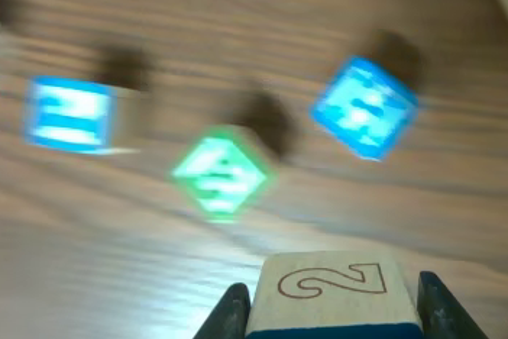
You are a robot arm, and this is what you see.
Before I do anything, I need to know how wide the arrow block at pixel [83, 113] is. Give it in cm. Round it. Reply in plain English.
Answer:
From the image, the width of the arrow block at pixel [83, 113] is estimated at 3 cm.
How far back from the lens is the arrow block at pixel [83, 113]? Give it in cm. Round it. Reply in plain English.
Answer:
Relative to the camera, the arrow block at pixel [83, 113] sits at a depth of 20 cm.
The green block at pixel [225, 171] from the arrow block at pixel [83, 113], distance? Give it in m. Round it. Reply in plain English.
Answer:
The segment joining the green block at pixel [225, 171] and the arrow block at pixel [83, 113] has a length of 0.07 m.
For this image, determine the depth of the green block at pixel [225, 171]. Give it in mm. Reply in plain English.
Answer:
From the lens, the green block at pixel [225, 171] is about 190 mm away.
